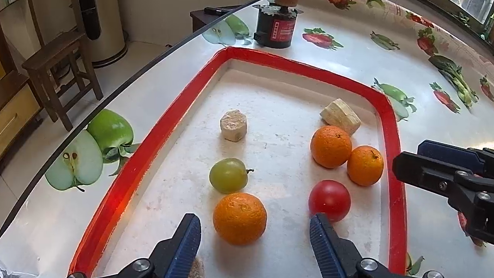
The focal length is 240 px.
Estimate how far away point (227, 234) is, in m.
0.142
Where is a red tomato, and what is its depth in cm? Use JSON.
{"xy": [329, 199], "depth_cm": 15.9}
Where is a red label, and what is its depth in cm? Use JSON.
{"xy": [279, 29], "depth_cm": 31.1}
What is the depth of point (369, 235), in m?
0.172
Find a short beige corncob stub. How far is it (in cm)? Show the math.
Pixel: (234, 125)
Edge pixels: (233, 109), (233, 142)
Span in pixels = 142 - 109 = 33 px
Real span ≈ 2.9 cm
Distance = focal length * real span / span in pixels = 240 * 2.9 / 33 = 21.1 cm
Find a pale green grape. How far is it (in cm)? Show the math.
Pixel: (228, 175)
Edge pixels: (213, 188), (244, 163)
Span in pixels = sqrt((244 - 213)^2 + (188 - 163)^2) = 40 px
Real span ≈ 2.8 cm
Distance = focal length * real span / span in pixels = 240 * 2.8 / 40 = 16.8 cm
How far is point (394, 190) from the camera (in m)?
0.181
